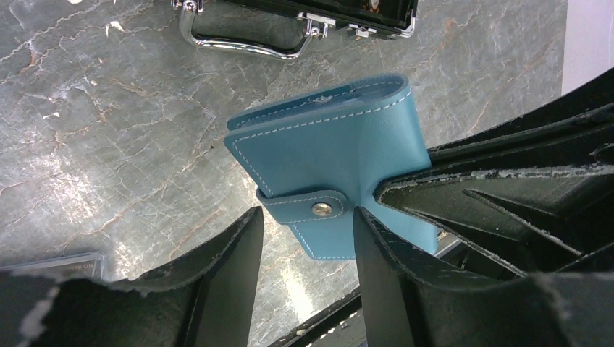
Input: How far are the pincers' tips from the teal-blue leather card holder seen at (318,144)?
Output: 0.040 meters
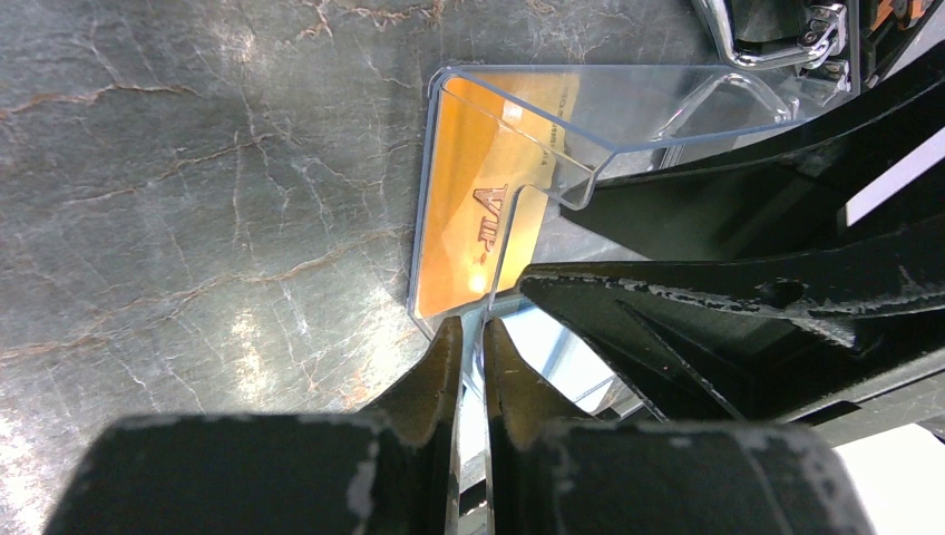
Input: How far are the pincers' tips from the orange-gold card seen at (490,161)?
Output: 0.057 meters
